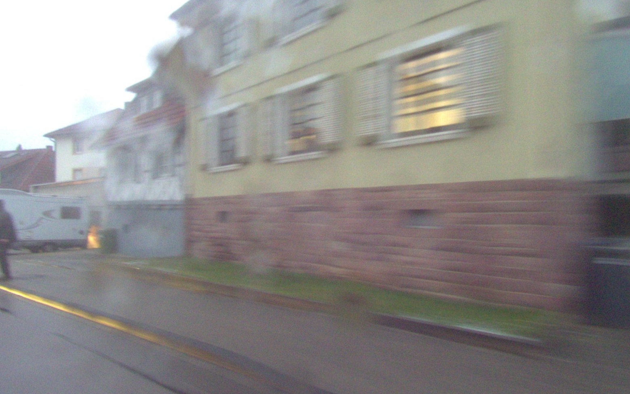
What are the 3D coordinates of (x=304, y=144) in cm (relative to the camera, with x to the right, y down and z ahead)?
(-26, -125, 992)

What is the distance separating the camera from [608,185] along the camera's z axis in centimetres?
659

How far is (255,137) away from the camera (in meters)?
10.3

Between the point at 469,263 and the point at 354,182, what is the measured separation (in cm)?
264

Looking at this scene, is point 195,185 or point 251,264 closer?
point 251,264

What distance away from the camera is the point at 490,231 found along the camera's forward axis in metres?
6.27

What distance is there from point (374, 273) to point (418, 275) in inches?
36.6

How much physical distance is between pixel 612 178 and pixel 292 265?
19.6ft

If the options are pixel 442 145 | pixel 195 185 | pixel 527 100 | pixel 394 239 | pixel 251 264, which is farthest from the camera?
pixel 195 185

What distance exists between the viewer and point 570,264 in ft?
18.2

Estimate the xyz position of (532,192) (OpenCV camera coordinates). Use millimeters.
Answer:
(3056, -57, 5945)

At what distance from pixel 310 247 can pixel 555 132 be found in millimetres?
4903

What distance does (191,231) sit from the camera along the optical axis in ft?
40.4

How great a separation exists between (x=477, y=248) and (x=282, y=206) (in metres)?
4.56

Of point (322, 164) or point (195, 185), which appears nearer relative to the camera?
point (322, 164)

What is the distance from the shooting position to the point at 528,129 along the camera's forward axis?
19.8 ft

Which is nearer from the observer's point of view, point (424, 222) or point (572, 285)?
point (572, 285)

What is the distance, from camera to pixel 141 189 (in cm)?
1501

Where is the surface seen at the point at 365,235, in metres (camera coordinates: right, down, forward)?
(0.96, 0.72, 7.84)

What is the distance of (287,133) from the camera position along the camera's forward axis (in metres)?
9.79

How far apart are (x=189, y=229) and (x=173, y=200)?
1601 millimetres

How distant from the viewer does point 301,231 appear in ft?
29.5

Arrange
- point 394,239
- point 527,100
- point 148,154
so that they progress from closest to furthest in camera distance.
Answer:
point 527,100
point 394,239
point 148,154
